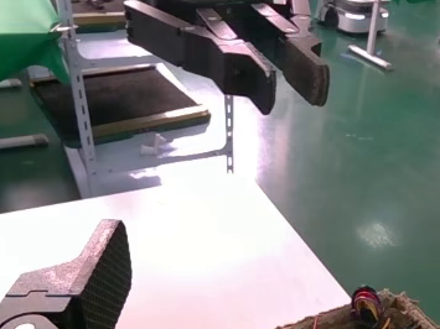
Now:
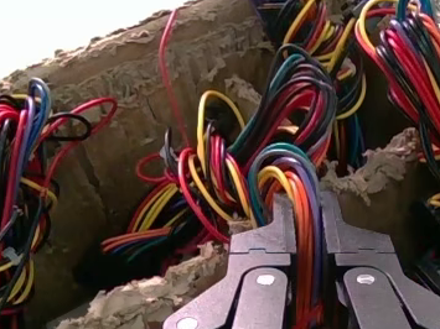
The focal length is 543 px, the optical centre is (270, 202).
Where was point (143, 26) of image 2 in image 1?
[300, 323]
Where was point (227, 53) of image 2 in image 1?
out of view
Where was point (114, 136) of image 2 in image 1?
out of view
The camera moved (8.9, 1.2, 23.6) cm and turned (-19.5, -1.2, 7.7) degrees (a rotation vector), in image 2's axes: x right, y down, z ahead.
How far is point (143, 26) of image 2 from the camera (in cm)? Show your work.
Match in image 1: (300, 323)
Lens distortion: small
Corrected for the turn = (300, 323) rotated by (19.5, 1.2, -7.7) degrees = (314, 131)
Shift in x = 314 - 143 = 171 px
Pixels from centre = 314 - 270 = 44 px
Depth = (focal length * move right - pixels from centre * move ahead) / shift = (543 * 8.9 - 44 * 23.6) / 171 = (4832.7 - 1038.4) / 171 = 3794.3 / 171 = 22.2 cm
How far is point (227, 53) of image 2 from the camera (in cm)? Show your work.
Match in image 1: out of view, so can't triangulate
Depth by eye: about 23.5 cm
